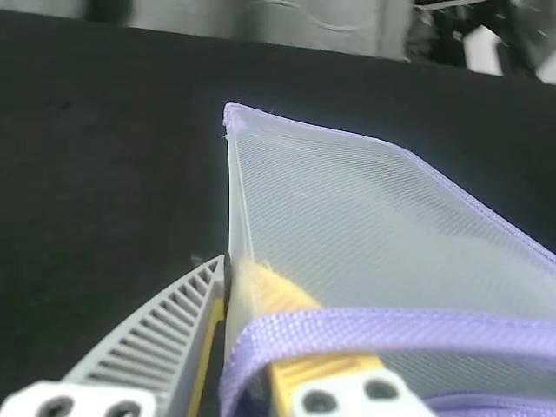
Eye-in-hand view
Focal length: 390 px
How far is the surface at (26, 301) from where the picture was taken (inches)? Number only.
9.4
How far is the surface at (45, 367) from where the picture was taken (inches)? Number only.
8.9
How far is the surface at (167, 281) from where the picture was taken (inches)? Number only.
9.8
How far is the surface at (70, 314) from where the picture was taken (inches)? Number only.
9.4
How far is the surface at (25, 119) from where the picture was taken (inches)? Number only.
11.5
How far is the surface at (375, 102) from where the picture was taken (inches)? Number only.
12.2
